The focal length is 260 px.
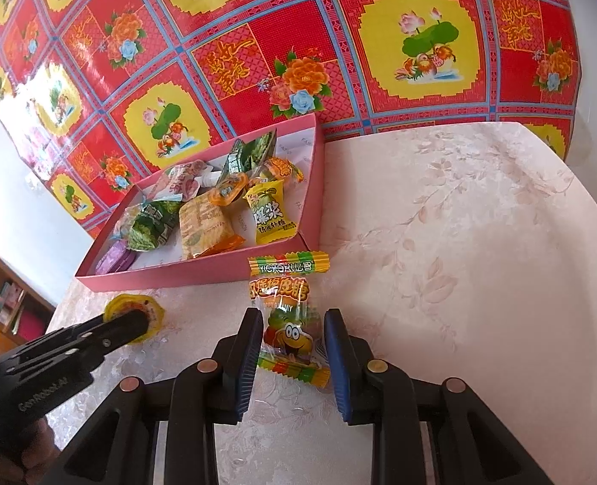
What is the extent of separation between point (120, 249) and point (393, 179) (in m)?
0.277

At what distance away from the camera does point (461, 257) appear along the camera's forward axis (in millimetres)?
123

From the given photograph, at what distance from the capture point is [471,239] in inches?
4.98

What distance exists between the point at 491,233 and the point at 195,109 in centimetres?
29.5

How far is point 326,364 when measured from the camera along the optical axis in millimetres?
111

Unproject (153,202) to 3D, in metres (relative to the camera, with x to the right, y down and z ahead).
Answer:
(-0.142, -0.040, 0.227)

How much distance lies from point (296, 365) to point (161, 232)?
0.191 m

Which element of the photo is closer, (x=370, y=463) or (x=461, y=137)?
(x=370, y=463)

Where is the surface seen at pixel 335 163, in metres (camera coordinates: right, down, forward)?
(0.034, -0.071, 0.227)

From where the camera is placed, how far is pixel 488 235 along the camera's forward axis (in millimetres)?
122

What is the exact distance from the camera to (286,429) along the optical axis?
100 mm

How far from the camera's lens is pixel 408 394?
2.38 inches

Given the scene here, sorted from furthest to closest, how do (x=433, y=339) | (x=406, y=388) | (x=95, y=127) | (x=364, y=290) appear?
(x=95, y=127), (x=364, y=290), (x=433, y=339), (x=406, y=388)

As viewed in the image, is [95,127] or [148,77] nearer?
[148,77]

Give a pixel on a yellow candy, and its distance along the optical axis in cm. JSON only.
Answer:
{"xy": [270, 217], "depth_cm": 17.6}

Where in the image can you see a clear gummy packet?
[289, 326]

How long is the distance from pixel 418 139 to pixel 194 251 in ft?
0.693

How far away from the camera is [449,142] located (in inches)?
7.45

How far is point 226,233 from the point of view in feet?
0.593
